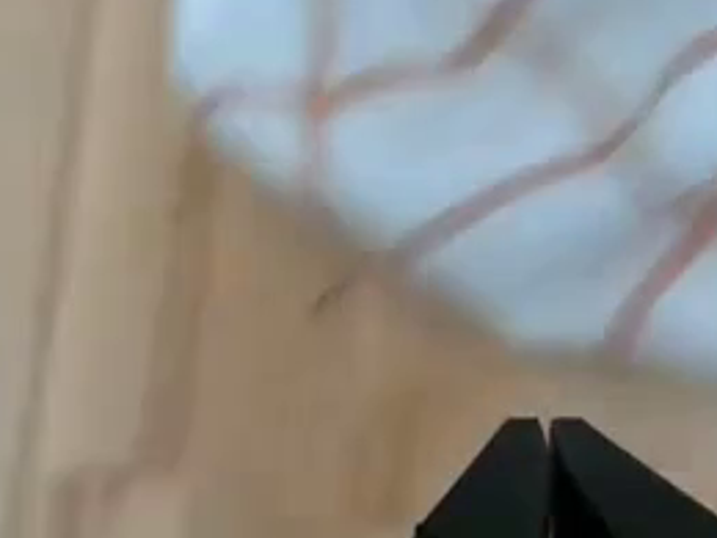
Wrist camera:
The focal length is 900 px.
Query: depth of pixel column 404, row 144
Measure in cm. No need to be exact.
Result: roughly 23 cm
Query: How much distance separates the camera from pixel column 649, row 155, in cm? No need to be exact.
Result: roughly 21 cm
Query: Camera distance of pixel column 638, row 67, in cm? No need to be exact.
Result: roughly 21 cm
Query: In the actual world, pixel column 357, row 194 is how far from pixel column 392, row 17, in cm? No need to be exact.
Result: roughly 5 cm
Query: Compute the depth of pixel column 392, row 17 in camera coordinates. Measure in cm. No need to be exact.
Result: roughly 24 cm
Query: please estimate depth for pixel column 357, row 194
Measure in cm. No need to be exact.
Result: roughly 23 cm
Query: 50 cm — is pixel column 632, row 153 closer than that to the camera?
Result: yes
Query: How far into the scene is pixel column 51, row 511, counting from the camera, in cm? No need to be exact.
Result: roughly 25 cm
